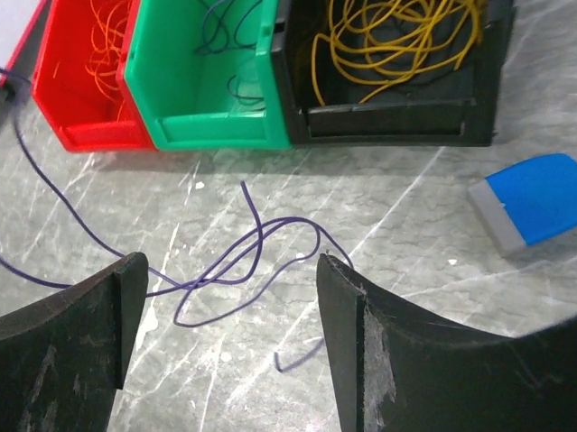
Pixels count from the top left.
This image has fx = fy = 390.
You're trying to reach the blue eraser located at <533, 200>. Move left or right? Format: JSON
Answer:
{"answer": "right"}
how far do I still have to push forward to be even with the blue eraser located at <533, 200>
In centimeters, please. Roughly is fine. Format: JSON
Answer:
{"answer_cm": 6}
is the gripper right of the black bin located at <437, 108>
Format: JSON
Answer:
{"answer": false}
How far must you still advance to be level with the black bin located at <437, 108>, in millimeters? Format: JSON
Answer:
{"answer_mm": 103}
